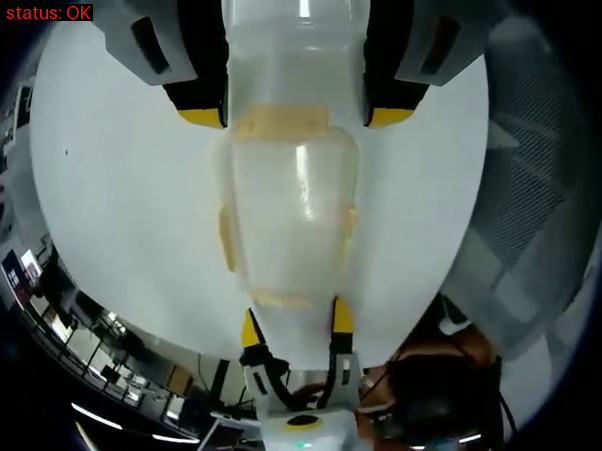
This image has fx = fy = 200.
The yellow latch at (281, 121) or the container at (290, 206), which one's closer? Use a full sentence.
Comparing how far the container at (290, 206) and the yellow latch at (281, 121) are from the camera, the nearer is the yellow latch.
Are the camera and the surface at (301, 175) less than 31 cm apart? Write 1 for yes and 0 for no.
1
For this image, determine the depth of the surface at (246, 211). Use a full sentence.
Seen from the camera, the surface at (246, 211) lies at a depth of 17.3 cm.
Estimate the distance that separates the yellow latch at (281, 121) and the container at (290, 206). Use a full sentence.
The distance from the yellow latch at (281, 121) to the container at (290, 206) is 7.0 cm.
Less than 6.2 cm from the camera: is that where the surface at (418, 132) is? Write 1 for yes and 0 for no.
0
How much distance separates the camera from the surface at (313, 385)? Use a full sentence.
The surface at (313, 385) appears at a camera distance of 16.0 cm.
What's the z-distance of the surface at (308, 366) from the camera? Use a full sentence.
Relative to the camera, the surface at (308, 366) sits at a depth of 33.8 cm.
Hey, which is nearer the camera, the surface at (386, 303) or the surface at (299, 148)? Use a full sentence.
In the depth comparison of the surface at (386, 303) and the surface at (299, 148), the closer one is the surface at (299, 148).
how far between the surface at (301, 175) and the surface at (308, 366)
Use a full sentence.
The distance separating the surface at (301, 175) and the surface at (308, 366) is roughly 39.2 cm.
